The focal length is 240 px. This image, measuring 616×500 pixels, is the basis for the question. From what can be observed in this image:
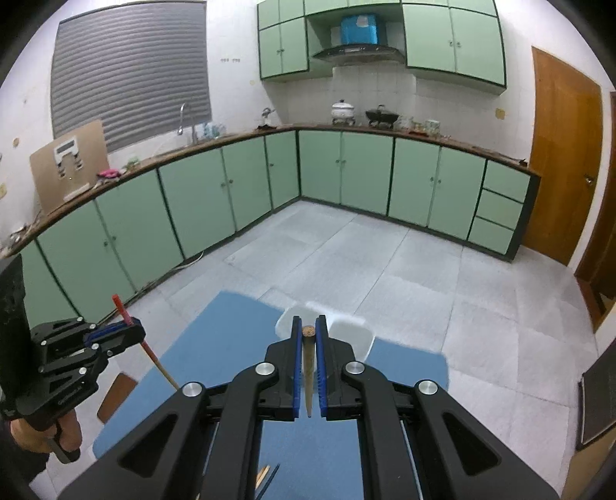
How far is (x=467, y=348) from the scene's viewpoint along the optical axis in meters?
0.931

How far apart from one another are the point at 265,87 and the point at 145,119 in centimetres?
140.0

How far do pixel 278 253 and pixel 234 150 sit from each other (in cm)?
83.4

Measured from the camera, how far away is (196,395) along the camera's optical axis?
63mm

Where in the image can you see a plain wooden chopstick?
(308, 369)

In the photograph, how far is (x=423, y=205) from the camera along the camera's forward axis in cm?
170.8

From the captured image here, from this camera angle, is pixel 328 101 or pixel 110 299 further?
pixel 328 101

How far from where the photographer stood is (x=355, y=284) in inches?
53.84

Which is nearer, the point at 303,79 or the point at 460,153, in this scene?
the point at 460,153

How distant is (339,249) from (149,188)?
133.0 centimetres

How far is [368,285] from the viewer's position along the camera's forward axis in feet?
4.448

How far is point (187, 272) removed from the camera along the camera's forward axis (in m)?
1.511

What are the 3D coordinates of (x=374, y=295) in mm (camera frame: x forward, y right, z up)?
(1290, 370, -187)

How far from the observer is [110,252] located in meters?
1.033

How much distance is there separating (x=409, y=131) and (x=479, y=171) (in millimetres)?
629

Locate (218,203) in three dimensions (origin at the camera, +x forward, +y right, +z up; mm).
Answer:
(1604, -654, 426)

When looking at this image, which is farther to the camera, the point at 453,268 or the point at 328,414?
the point at 453,268

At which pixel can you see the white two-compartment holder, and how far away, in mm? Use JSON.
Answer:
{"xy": [348, 333], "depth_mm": 364}

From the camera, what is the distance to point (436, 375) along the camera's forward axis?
385 millimetres
